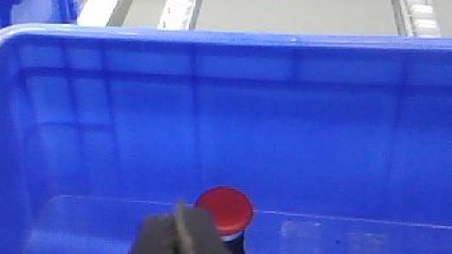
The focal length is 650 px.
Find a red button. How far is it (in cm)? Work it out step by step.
Position in the image: (230, 208)
Edge pixels: (211, 189), (244, 228)
Span in pixels = sqrt((244 - 211)**2 + (228 - 189)**2) = 51 px
Physical span ~ 3.5 cm
Depth = focal length * physical span / span in pixels = 650 * 3.5 / 51 = 44.6 cm
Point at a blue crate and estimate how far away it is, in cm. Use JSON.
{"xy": [414, 172], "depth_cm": 46.3}
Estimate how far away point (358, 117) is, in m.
0.444
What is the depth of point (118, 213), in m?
0.521
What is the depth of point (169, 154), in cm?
49.5
